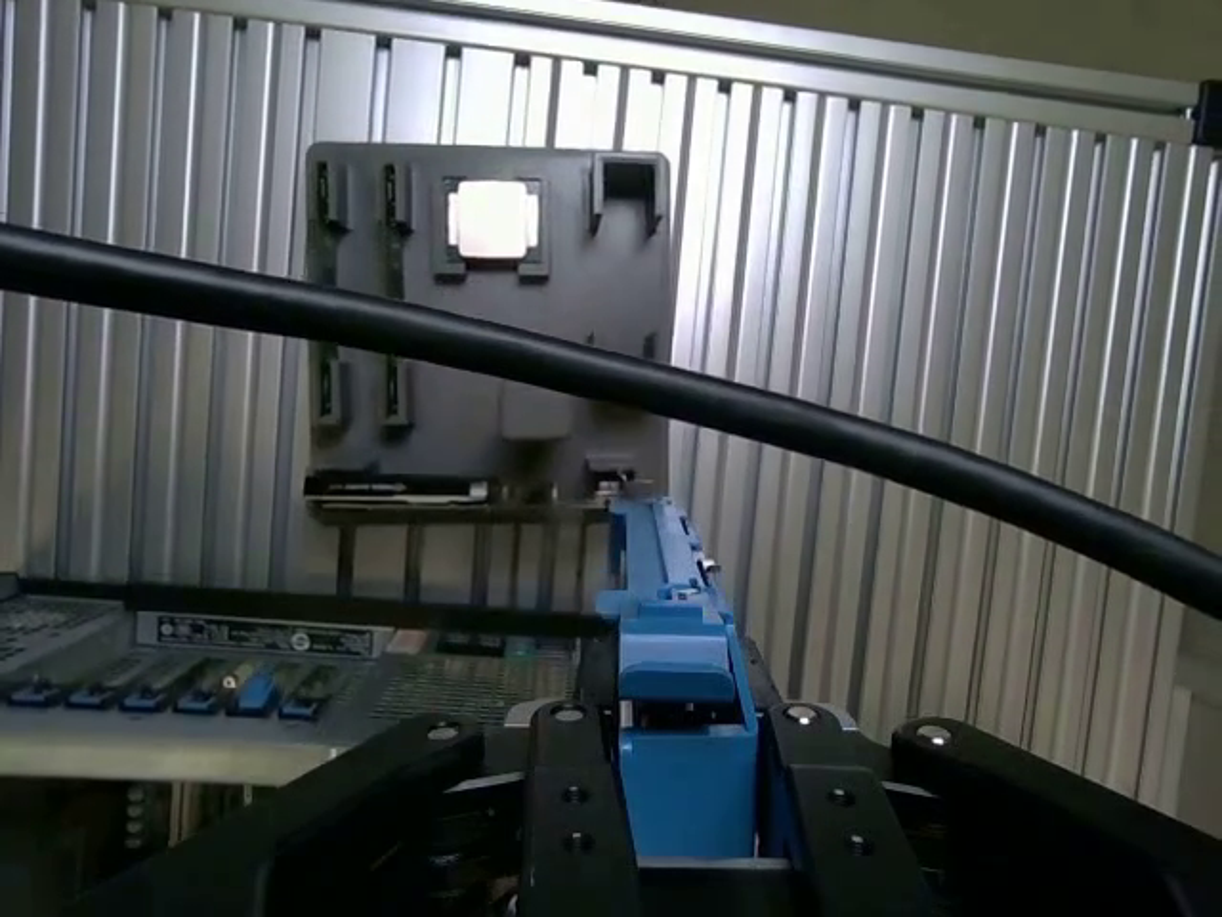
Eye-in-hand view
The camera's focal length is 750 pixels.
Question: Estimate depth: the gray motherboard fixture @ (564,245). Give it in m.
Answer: 0.432

